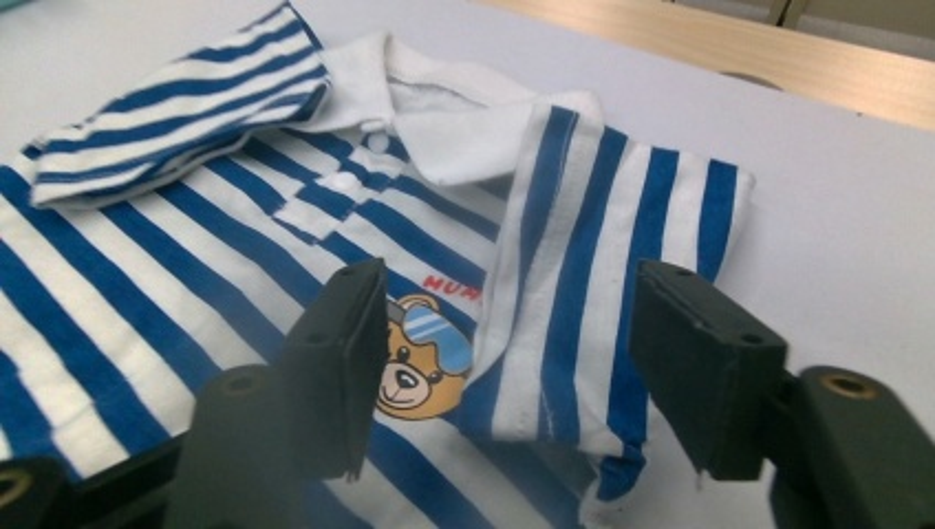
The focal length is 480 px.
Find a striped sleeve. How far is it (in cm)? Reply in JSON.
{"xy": [248, 84], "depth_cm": 20.7}
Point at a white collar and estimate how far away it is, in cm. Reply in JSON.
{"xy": [461, 137], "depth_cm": 16.8}
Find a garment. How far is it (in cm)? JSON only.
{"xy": [294, 159], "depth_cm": 18.3}
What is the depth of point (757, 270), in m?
0.147
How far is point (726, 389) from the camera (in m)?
0.067
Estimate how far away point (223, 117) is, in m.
0.194
